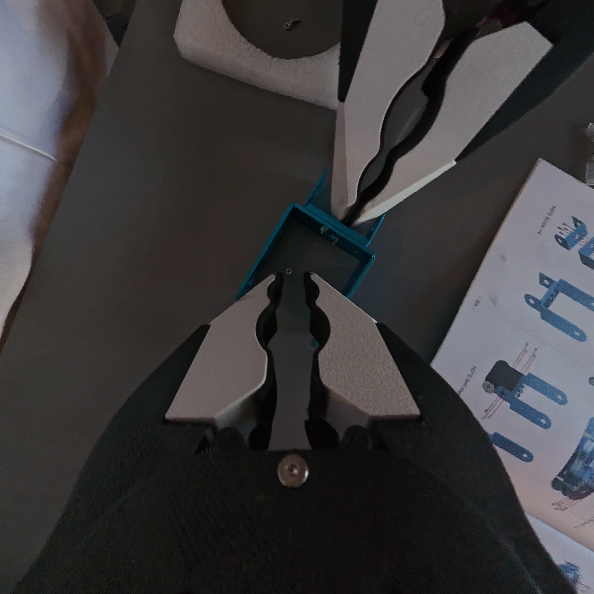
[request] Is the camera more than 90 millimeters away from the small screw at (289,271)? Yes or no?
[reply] yes
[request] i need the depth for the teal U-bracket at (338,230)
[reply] 139 millimeters
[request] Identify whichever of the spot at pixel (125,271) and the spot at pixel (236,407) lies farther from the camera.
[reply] the spot at pixel (125,271)
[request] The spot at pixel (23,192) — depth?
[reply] 155 millimeters
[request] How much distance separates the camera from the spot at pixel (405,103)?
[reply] 162 millimeters
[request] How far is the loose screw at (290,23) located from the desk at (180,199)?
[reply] 133 millimeters
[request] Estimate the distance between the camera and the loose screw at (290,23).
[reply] 160 millimeters
